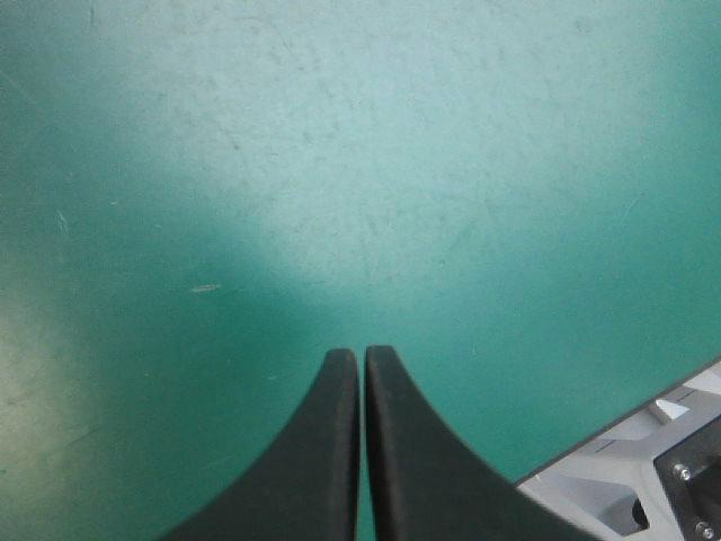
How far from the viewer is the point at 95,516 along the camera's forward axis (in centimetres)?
19.1

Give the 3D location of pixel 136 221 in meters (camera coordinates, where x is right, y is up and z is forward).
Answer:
(-0.074, 0.007, 0.188)

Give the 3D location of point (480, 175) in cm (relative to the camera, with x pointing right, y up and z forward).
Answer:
(4.9, 2.7, 21.9)

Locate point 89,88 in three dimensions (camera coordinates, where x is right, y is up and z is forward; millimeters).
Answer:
(-86, 50, 182)

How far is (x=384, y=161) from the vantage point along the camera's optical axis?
8.23 inches

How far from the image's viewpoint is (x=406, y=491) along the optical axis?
0.07m

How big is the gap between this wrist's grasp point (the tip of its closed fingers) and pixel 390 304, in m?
0.09

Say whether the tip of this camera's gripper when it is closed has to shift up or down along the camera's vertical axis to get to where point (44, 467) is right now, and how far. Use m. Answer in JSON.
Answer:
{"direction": "down", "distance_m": 0.043}

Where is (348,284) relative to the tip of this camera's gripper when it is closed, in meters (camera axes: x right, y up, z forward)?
(-0.004, 0.016, 0.089)

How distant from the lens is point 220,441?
0.656 ft

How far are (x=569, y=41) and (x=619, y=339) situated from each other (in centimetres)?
12.6

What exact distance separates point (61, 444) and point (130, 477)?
0.03 metres

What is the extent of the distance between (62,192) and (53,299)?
35mm

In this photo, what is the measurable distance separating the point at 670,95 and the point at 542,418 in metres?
0.15

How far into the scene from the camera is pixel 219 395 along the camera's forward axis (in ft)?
0.65

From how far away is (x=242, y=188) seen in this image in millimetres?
197

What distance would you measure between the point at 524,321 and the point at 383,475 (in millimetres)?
164

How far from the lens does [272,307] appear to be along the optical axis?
202 mm

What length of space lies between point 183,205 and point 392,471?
5.59 inches

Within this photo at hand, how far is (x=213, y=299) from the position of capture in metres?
0.20

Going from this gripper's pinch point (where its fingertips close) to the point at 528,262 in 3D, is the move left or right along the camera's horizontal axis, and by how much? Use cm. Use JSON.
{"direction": "right", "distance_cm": 6.9}

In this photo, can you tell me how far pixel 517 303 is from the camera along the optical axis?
227 mm
